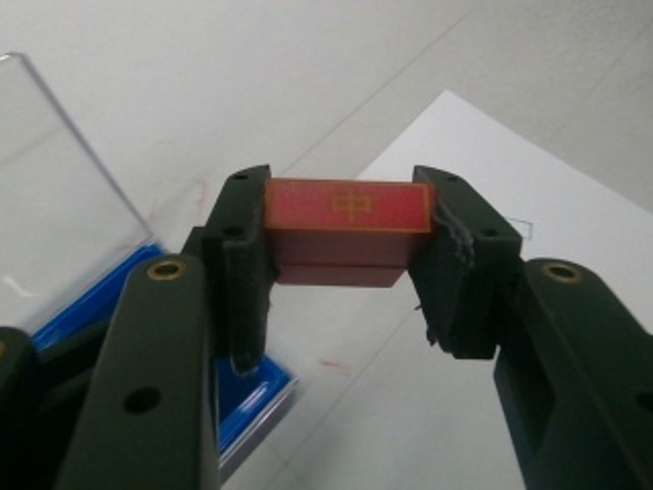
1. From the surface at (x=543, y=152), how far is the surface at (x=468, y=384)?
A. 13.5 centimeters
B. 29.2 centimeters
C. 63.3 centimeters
A
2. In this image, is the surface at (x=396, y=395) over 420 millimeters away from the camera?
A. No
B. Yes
A
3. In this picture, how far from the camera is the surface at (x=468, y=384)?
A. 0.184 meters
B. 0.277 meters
A
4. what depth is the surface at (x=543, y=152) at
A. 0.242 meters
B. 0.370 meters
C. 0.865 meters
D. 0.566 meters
A
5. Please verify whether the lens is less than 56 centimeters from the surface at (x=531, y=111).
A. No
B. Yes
B
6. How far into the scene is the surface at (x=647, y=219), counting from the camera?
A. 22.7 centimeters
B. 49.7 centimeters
A
